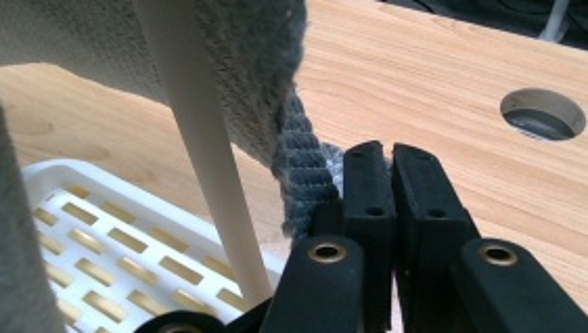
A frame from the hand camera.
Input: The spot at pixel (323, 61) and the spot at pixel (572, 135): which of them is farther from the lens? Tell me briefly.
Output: I think the spot at pixel (323, 61).
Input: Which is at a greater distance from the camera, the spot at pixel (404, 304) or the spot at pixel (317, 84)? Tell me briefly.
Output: My answer is the spot at pixel (317, 84).
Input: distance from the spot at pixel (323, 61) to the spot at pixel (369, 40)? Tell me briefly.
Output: Looks like 4.2 cm.
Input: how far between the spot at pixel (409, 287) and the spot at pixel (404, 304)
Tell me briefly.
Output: Somewhere around 0.4 cm.
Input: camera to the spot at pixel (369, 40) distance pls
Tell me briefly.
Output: It's about 33.0 cm away.
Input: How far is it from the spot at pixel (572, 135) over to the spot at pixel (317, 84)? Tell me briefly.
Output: Best guess: 15.9 cm.
